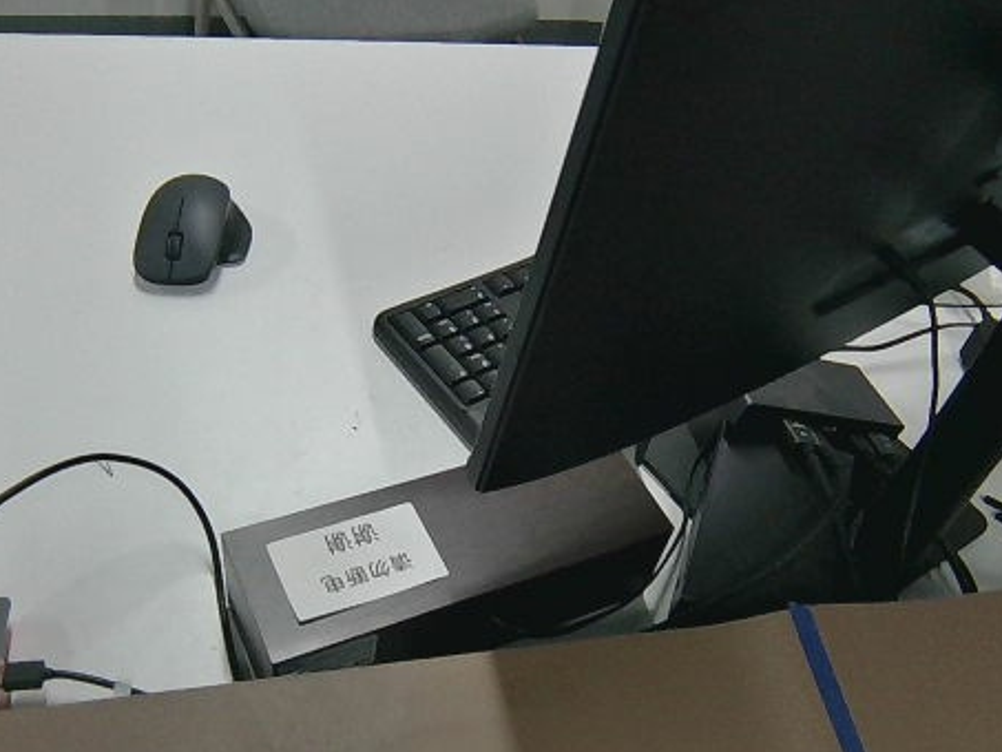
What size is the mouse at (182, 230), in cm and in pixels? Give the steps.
True size ~ 7.8 cm
Endpoints: (138, 230), (251, 230)
Apparent size = 251 - 138 = 113 px
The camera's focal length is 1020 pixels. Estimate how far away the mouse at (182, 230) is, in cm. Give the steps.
Distance from the camera = focal length * true size / apparent size = 1020 * 7.8 / 113 = 70.4 cm
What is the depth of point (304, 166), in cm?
81.3
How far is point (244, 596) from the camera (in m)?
0.498
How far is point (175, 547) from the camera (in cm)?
58.5
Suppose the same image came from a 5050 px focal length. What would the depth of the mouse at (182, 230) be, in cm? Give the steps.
Distance from the camera = focal length * true size / apparent size = 5050 * 7.8 / 113 = 348.6 cm
